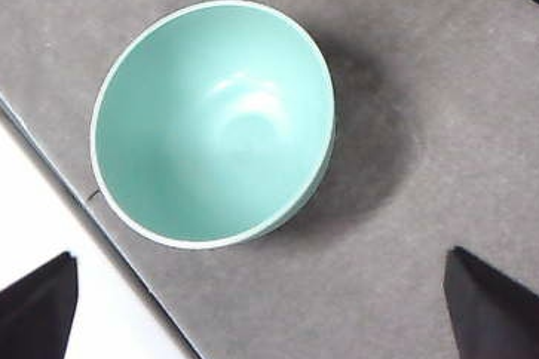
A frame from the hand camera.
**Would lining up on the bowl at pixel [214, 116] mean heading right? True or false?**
False

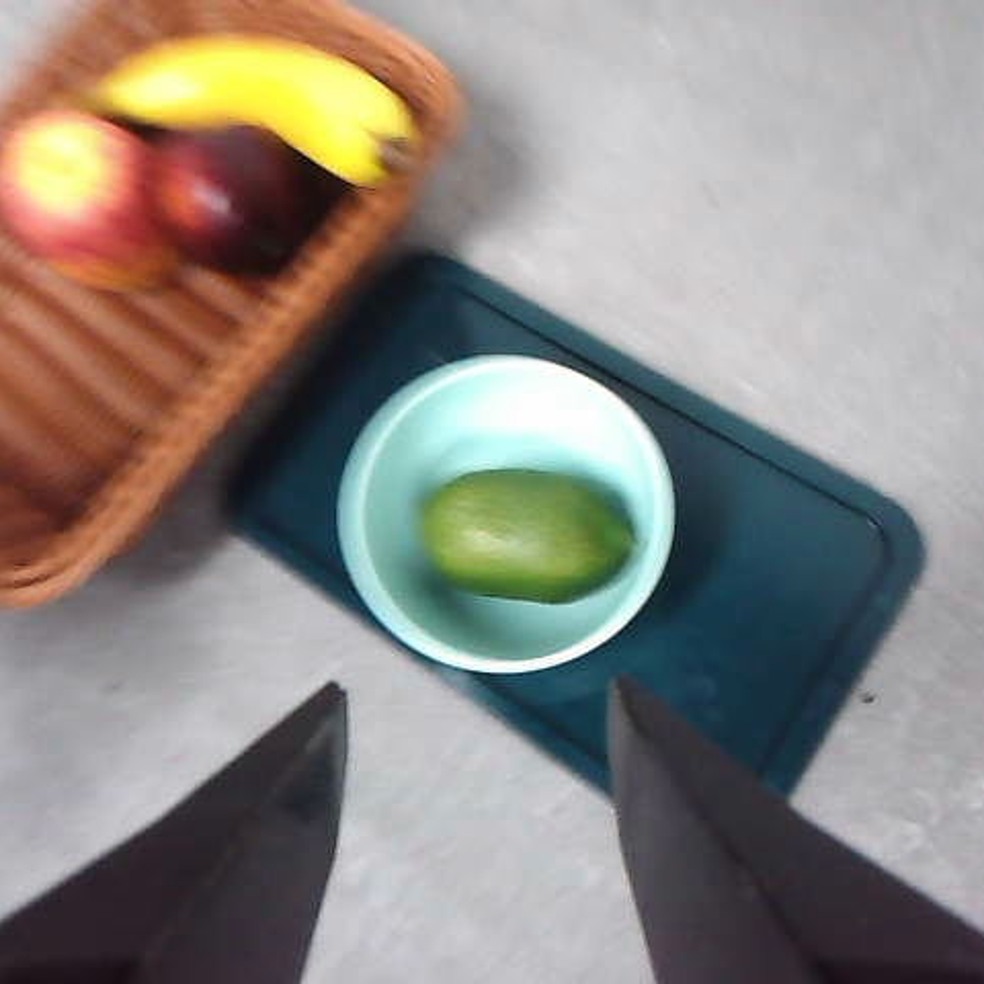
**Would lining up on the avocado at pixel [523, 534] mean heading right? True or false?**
True

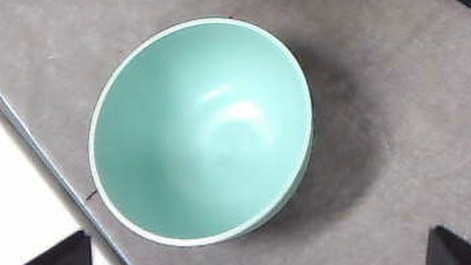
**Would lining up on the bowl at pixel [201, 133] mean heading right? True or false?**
False

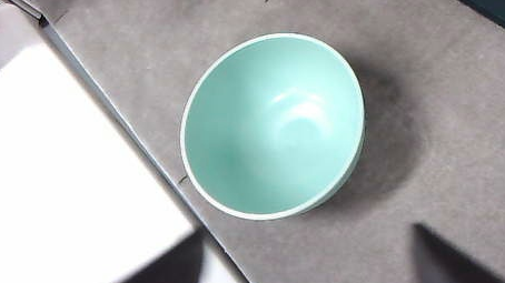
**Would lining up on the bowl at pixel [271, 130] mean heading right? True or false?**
False

